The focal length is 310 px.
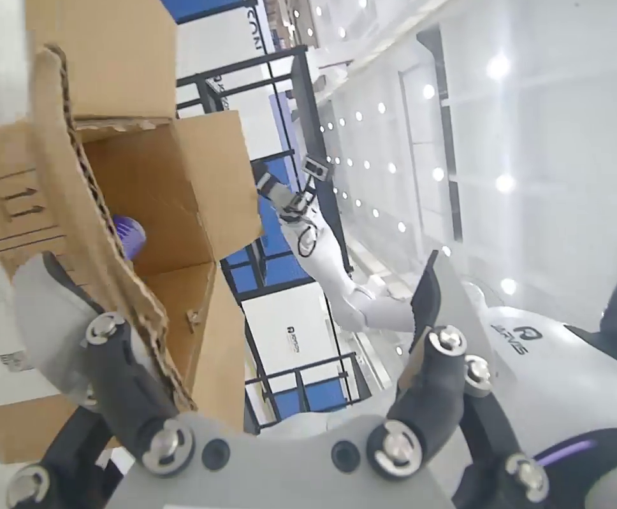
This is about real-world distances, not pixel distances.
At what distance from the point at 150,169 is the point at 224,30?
9.789 ft

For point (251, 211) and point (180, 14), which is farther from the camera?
point (180, 14)

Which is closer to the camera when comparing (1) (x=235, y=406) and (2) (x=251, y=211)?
(1) (x=235, y=406)

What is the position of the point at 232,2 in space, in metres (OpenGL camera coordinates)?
(-0.669, 2.266, -2.523)

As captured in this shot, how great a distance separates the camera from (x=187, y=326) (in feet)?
1.118

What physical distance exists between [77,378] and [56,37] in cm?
17.0

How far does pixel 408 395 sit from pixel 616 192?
4.104 metres

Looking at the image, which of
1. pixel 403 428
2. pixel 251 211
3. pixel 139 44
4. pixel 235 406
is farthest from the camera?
pixel 251 211

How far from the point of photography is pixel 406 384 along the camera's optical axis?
83mm

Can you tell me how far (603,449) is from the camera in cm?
34.1

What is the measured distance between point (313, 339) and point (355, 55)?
5.005 metres

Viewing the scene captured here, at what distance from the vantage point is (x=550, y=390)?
1.258 ft

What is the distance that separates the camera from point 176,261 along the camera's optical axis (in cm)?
47.1

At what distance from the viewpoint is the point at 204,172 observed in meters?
0.447

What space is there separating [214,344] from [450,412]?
12.72 inches

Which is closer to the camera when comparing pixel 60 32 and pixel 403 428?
pixel 403 428

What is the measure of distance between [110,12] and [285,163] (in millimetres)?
3066

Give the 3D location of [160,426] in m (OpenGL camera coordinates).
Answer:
(-0.032, -0.037, -0.064)

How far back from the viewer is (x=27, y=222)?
5.46 inches

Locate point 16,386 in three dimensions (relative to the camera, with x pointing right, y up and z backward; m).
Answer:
(-0.195, -0.089, -0.182)

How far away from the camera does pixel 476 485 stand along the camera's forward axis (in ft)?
0.242

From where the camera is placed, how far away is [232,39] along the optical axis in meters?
2.647

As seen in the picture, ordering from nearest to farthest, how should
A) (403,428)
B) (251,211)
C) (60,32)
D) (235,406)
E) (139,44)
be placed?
(403,428)
(60,32)
(139,44)
(235,406)
(251,211)
